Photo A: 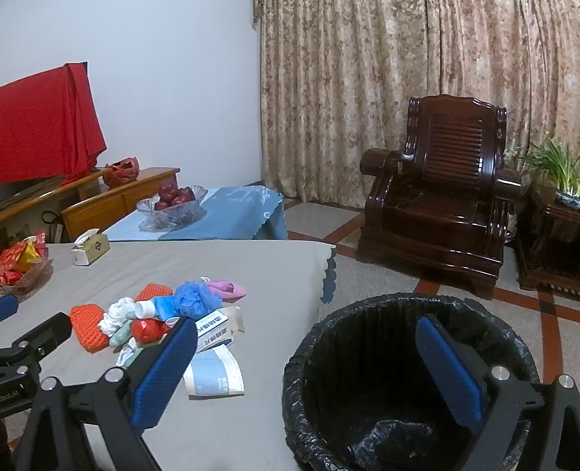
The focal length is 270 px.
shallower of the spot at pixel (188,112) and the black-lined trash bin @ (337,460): the black-lined trash bin @ (337,460)
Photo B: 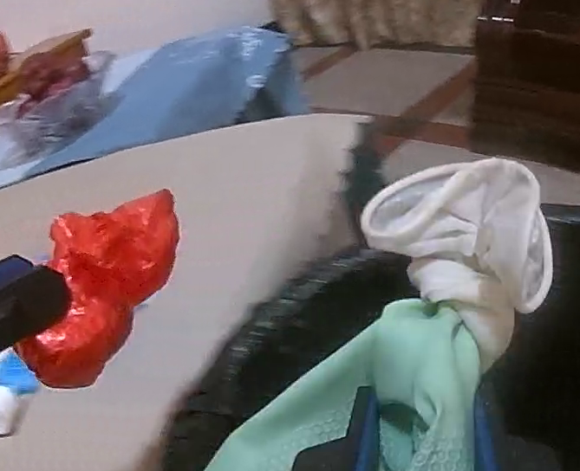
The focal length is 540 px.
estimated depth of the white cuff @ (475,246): 11.5 centimeters
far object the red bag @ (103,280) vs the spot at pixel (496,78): the spot at pixel (496,78)
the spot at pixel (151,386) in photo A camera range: 6.9 centimeters
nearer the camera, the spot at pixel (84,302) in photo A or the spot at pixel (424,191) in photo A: the spot at pixel (84,302) in photo A
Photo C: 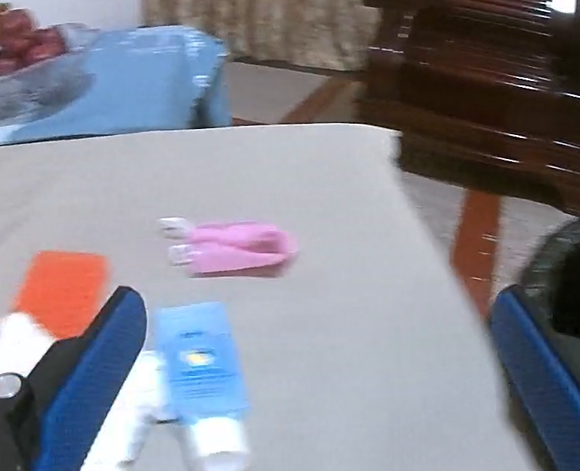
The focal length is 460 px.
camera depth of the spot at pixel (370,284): 34.9 centimeters
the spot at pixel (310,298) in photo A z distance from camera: 49.6 centimeters
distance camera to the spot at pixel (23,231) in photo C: 39.1 centimeters
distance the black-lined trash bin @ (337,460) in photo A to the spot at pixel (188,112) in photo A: 236.4 centimeters
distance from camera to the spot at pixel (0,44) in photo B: 143.9 centimeters
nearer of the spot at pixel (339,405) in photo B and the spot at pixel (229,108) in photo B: the spot at pixel (339,405) in photo B
